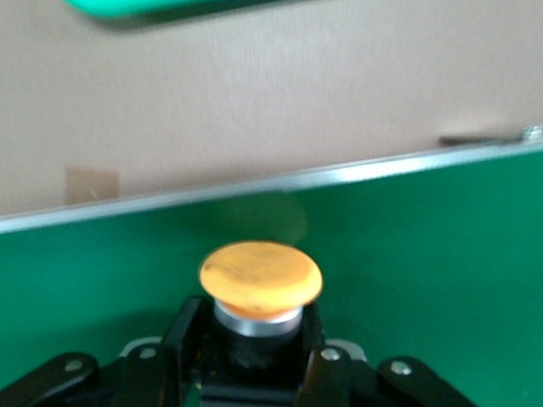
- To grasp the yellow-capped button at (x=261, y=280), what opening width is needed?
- 38 millimetres
